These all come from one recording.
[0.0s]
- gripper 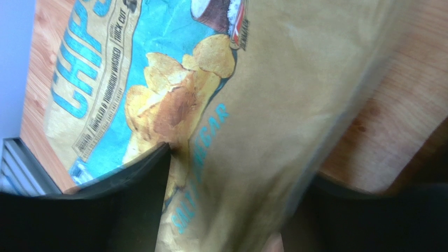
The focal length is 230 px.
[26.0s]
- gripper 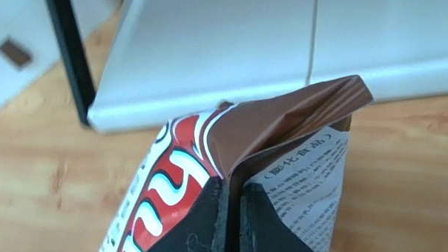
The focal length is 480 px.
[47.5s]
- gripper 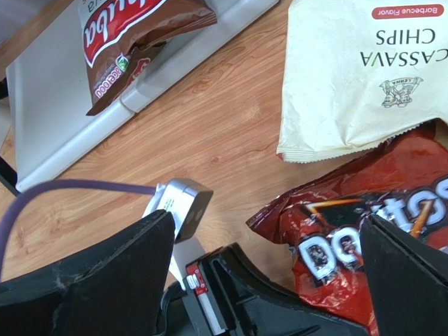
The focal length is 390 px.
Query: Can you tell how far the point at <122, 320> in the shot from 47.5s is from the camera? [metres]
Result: 0.106 metres
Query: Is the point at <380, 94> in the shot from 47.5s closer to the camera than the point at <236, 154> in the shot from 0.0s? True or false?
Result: false
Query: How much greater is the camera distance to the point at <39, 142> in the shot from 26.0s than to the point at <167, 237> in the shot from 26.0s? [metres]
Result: 0.443 metres
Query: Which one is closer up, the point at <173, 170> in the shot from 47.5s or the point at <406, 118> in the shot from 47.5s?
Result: the point at <406, 118> in the shot from 47.5s
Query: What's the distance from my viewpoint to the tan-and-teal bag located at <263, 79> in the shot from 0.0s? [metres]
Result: 0.112 metres
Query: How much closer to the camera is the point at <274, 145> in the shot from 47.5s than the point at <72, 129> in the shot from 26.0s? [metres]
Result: 0.138 metres
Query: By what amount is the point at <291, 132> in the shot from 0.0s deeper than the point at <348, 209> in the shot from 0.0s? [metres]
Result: 0.059 metres
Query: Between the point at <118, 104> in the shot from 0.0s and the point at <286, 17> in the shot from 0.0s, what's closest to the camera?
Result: the point at <286, 17> in the shot from 0.0s
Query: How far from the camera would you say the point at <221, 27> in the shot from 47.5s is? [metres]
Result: 0.434 metres
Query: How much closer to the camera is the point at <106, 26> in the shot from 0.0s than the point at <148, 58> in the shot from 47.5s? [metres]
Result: 0.287 metres
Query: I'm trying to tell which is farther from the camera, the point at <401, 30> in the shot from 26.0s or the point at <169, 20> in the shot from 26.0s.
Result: the point at <169, 20> in the shot from 26.0s
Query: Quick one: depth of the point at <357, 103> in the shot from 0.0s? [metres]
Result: 0.128 metres
